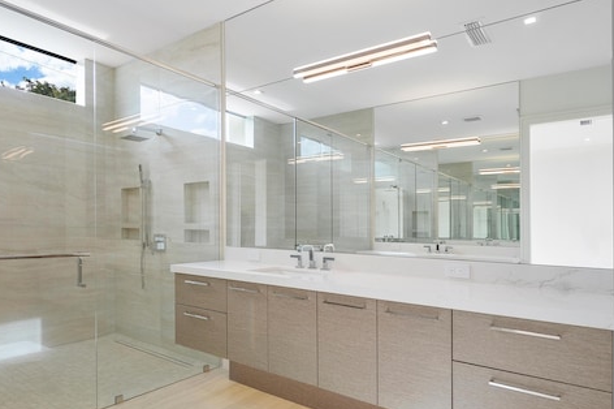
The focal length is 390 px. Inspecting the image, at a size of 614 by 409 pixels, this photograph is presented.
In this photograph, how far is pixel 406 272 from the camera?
2287mm

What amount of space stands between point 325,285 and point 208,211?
1.53 m

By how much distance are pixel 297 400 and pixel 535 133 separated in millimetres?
2003

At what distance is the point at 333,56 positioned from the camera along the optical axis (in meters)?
2.65

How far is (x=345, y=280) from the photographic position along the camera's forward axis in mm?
2042

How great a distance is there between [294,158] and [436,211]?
1091mm

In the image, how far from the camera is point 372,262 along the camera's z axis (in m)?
2.43

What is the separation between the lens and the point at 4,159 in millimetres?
2192

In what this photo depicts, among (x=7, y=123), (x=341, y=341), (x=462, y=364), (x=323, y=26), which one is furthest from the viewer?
(x=323, y=26)

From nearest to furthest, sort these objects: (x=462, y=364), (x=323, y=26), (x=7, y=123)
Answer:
1. (x=462, y=364)
2. (x=7, y=123)
3. (x=323, y=26)

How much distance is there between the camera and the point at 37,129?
8.01 feet

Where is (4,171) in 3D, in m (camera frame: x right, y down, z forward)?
(-1.77, -0.19, 2.19)

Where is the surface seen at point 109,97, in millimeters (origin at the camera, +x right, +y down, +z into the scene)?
(-1408, -763, 2748)

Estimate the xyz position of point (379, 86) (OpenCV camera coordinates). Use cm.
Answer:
(43, -71, 246)

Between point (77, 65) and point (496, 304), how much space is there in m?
2.90

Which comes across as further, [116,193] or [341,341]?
[116,193]

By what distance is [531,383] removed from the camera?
1455mm

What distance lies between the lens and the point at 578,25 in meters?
1.91

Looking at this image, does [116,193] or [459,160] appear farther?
[116,193]

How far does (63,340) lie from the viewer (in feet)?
7.84

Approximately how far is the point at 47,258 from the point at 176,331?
97 cm

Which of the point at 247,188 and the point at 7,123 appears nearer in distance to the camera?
the point at 7,123

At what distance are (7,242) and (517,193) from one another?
2.82 meters
